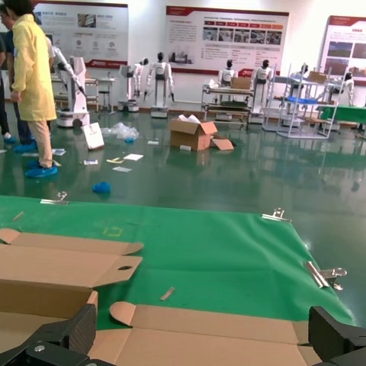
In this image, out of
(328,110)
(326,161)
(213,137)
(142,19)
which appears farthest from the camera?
(142,19)

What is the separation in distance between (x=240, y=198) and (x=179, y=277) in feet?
7.29

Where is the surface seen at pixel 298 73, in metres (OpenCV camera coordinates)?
(2.109, -1.998, 5.425)

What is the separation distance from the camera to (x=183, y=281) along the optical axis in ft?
1.73

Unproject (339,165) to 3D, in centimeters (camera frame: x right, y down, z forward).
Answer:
(207.4, -22.6, 392.4)

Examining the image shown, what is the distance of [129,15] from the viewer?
19.133ft

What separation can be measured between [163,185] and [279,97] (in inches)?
146.73

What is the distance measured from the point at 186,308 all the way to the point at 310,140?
17.123 ft

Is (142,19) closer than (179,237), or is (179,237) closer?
(179,237)

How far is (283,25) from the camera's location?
551.1 cm

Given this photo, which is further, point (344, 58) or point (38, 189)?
point (344, 58)

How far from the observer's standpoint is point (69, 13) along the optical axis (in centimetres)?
573.3

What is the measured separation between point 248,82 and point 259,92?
274mm

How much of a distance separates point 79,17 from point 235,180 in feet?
15.78

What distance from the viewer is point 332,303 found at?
49.3 cm

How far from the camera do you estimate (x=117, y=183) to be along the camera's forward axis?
2.86 meters

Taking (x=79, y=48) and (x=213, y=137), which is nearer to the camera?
(x=213, y=137)

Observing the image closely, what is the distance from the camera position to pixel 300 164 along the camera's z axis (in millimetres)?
3879

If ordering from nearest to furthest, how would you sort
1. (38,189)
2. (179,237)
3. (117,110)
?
(179,237) → (38,189) → (117,110)

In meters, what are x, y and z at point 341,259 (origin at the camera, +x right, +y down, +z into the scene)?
(1.046, 0.500, 1.942)

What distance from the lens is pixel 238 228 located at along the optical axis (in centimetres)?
72.5

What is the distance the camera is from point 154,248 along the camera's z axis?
623mm

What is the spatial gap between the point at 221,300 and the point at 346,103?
6258 mm
